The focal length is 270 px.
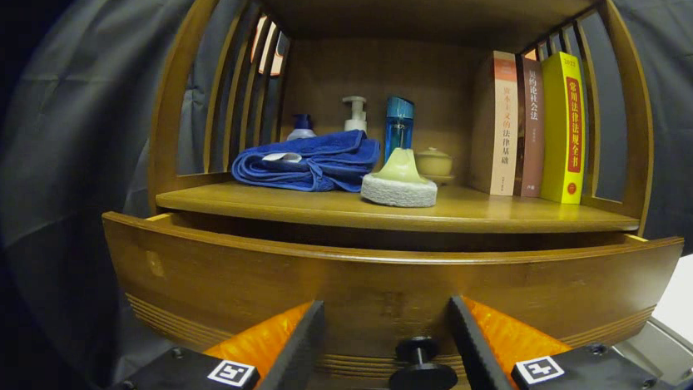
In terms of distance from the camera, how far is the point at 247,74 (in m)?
0.42

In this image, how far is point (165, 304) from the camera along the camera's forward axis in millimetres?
177

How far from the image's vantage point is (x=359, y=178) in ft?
1.13

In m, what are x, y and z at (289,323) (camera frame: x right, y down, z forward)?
(-0.031, 0.074, 0.121)

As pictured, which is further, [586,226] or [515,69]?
[515,69]

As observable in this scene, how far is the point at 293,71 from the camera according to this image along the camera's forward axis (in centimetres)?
57.7

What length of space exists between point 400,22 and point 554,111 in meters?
0.37

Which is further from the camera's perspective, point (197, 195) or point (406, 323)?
point (197, 195)

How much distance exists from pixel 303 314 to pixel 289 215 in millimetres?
112

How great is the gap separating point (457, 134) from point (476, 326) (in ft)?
1.76

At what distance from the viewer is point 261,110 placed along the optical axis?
0.49 metres

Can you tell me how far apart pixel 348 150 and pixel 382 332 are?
0.872 ft

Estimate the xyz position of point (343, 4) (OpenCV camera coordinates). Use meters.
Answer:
(-0.024, -0.418, 0.400)

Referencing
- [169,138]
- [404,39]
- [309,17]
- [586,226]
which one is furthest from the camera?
[404,39]

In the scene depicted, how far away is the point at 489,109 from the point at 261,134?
430mm

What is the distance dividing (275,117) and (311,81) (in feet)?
0.41

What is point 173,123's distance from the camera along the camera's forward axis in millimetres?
263

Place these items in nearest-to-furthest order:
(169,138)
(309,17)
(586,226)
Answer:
(586,226), (169,138), (309,17)

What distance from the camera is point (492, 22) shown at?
37.9 cm

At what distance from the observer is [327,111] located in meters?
0.58

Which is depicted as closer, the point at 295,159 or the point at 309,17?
the point at 295,159

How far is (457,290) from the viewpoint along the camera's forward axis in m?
0.14

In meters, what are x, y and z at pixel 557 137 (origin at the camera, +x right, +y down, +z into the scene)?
(0.324, -0.106, 0.322)
